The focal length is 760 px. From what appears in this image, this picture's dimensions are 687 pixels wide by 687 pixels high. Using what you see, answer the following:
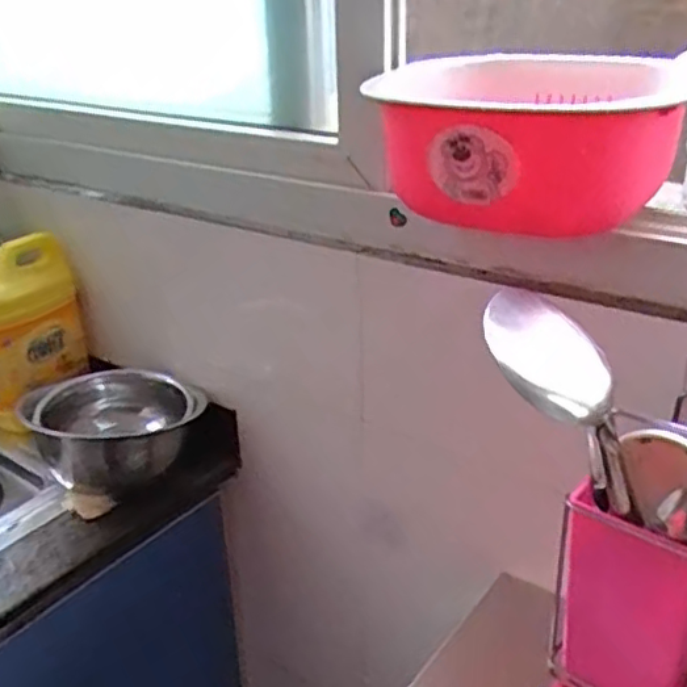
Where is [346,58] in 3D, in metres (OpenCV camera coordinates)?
(0.002, -0.248, 0.662)

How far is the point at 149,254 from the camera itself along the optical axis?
3.166ft

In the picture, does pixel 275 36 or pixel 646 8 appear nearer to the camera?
pixel 275 36

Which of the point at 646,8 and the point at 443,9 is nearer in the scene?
the point at 646,8

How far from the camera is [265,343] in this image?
98.1cm

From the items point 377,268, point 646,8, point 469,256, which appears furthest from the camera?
point 646,8

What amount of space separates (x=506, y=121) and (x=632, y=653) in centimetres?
37.4

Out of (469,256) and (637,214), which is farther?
(469,256)

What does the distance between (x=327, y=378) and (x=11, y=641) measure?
16.66 inches

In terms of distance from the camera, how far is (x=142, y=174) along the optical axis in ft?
2.956

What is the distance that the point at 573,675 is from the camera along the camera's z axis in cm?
57.1

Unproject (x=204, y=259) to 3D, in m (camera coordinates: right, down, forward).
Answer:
(-0.175, -0.105, 0.951)

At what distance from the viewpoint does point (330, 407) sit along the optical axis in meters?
0.877

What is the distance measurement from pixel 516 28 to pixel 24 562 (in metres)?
0.976

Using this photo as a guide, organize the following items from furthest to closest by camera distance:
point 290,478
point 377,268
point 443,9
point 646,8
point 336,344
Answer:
1. point 443,9
2. point 646,8
3. point 290,478
4. point 336,344
5. point 377,268

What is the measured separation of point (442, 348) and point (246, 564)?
0.406 meters

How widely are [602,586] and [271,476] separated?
1.634 ft

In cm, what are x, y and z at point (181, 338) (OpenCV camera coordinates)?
(-21.3, -0.7, 99.7)

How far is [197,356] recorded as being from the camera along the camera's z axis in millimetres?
1007

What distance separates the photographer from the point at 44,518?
837mm

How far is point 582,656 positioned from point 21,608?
0.528 meters

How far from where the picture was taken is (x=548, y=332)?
0.450 meters

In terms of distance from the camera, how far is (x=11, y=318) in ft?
3.112
